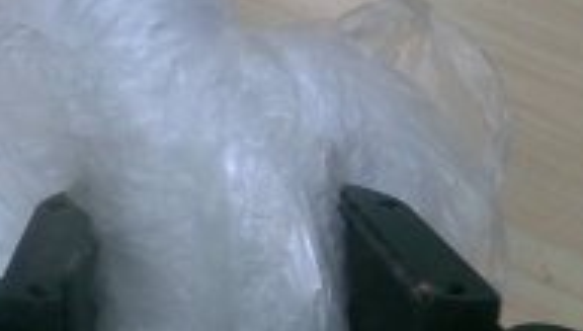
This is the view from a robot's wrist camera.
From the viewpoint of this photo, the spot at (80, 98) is 105 mm away.
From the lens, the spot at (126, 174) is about 96 mm away.
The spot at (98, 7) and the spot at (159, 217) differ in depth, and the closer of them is the spot at (159, 217).
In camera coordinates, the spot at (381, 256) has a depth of 85 mm.
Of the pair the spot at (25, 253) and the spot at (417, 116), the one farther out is the spot at (417, 116).
